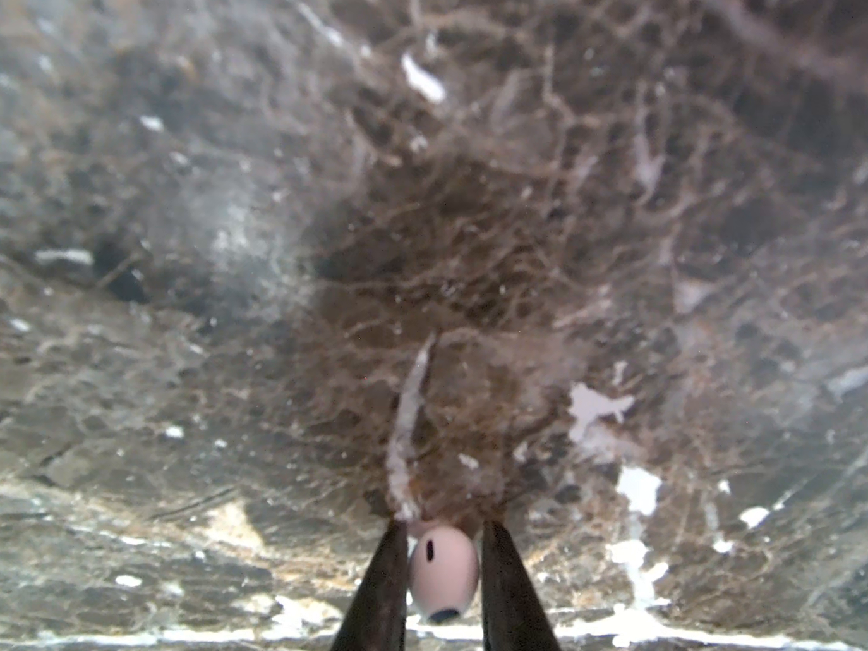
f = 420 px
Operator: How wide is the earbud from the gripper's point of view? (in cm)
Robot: 1.4 cm
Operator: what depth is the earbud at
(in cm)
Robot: 8.3 cm
